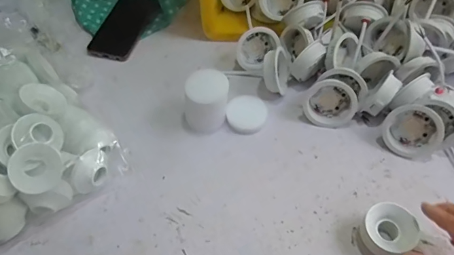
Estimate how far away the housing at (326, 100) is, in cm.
54.6
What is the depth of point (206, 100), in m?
0.500
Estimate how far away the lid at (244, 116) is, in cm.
55.8
